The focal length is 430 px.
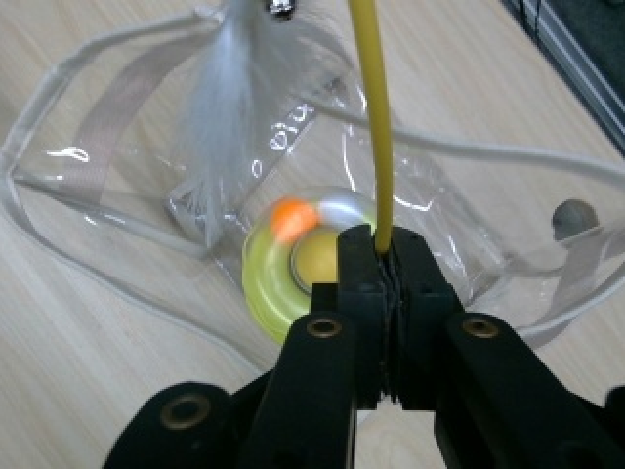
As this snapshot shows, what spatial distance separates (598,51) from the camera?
3.591 feet

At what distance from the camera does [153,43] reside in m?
0.274

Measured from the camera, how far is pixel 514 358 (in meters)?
0.062

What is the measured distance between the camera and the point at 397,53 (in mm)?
391

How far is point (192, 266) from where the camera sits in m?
0.359

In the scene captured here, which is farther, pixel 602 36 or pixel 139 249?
pixel 602 36

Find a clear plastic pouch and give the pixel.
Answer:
(73, 147)

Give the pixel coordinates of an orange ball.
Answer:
(291,217)

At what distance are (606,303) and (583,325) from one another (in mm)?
32

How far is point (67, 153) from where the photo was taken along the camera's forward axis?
281 millimetres

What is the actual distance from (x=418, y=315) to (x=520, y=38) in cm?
42.5

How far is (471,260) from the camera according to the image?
372 millimetres

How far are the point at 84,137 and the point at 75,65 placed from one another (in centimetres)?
5.3

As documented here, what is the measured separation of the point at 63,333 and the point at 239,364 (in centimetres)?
14.1

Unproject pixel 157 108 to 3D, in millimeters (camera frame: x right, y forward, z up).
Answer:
(-132, 370, 108)

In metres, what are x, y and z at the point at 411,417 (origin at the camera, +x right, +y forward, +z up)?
(0.084, 0.355, -0.155)

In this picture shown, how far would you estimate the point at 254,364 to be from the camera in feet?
1.161

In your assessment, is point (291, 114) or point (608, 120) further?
point (608, 120)

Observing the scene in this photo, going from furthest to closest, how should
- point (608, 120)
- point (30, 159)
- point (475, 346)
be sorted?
point (608, 120) → point (30, 159) → point (475, 346)
